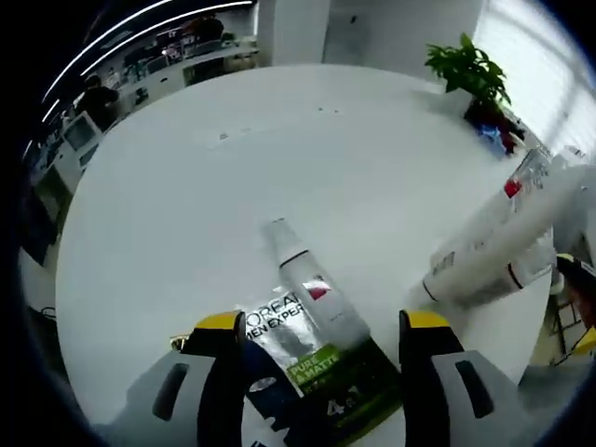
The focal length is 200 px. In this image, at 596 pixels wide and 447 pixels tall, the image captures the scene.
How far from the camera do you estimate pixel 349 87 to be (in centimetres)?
48.4

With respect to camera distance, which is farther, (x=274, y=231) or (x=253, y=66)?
(x=253, y=66)

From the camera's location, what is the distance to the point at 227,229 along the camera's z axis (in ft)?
0.618

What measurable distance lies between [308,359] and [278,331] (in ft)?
0.110

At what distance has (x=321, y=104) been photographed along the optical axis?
1.225 ft

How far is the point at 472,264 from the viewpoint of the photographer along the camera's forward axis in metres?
0.092

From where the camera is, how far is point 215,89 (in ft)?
1.431

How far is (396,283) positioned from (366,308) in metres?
0.040

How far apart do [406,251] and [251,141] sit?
26.7cm

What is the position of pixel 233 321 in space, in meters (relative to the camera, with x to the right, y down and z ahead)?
(-0.043, 0.048, 0.087)

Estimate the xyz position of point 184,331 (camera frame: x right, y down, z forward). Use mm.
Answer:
(-118, 91, 129)

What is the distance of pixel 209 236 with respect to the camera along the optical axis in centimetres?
18.2

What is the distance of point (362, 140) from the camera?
303 millimetres

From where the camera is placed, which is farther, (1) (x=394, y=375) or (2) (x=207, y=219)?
(2) (x=207, y=219)

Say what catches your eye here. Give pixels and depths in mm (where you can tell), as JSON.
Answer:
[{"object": "red collar", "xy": [521, 182]}, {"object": "white table", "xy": [232, 186], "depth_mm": 220}, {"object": "potted plant", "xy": [470, 70]}, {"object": "tall white tube", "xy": [507, 237]}, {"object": "red label", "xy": [312, 293], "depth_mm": 135}, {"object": "small white bottle", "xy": [521, 272]}]

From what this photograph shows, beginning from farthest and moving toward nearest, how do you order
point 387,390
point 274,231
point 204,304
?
point 274,231 > point 204,304 > point 387,390

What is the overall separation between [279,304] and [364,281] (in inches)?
3.09

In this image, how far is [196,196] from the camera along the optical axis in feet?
0.684
